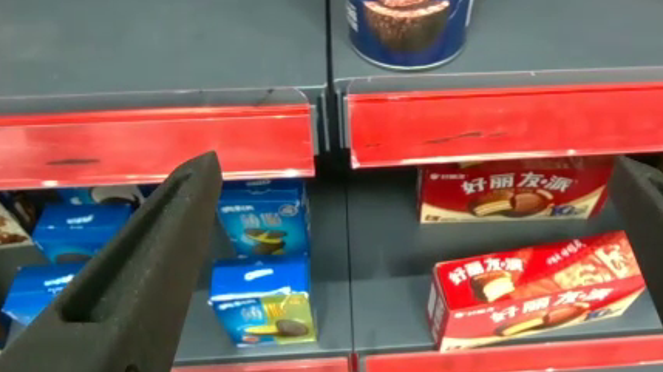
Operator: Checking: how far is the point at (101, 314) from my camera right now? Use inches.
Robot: I'd estimate 3.3 in.
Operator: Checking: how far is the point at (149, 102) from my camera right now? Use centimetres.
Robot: 27.3 cm or so.
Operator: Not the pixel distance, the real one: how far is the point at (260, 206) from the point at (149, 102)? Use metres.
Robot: About 0.301 m, straight-line.
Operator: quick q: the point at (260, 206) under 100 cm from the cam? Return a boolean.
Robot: True
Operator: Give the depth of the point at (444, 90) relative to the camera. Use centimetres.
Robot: The depth is 25.7 cm.
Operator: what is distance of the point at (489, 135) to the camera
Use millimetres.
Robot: Close to 262 mm.
